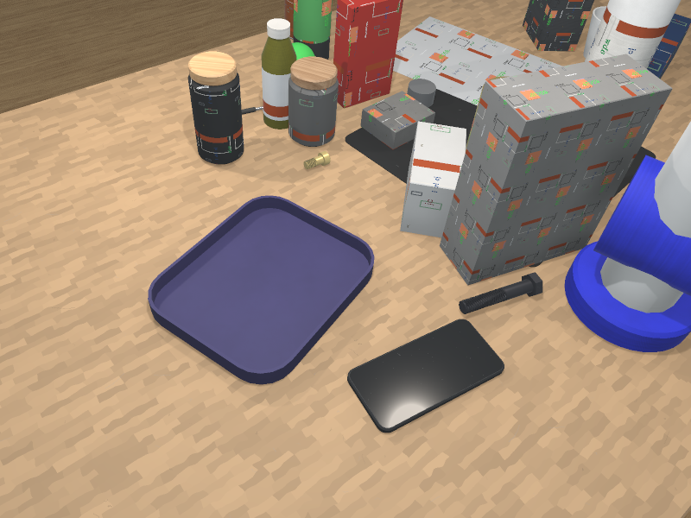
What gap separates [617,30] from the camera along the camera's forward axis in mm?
846

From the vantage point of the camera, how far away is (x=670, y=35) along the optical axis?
0.995m

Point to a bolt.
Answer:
(318, 161)

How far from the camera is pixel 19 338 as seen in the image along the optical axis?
0.608 m

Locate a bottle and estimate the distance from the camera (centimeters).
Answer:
(276,73), 80.2 centimeters

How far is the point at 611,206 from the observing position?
810 millimetres

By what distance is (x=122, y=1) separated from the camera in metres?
2.462

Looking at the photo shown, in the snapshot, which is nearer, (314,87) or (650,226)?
(650,226)

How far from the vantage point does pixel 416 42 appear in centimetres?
106.3

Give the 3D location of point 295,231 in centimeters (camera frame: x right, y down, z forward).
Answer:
(-6.0, -3.3, 73.1)

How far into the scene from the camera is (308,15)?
0.924m

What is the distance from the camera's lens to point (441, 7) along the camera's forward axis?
1.164 meters

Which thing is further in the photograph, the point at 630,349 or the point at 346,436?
the point at 630,349

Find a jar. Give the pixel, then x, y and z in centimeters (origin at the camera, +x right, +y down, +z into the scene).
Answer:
(313, 101), at (-4.2, -20.6, 78.5)

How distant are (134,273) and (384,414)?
32.1 cm

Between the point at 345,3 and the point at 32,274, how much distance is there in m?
0.519

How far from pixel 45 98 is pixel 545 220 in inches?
73.22

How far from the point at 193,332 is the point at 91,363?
0.102 m

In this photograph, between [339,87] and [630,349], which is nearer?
[630,349]

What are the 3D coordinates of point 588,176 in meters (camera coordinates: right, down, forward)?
(0.256, -0.087, 0.634)

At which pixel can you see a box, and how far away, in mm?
[396, 119], 852 mm
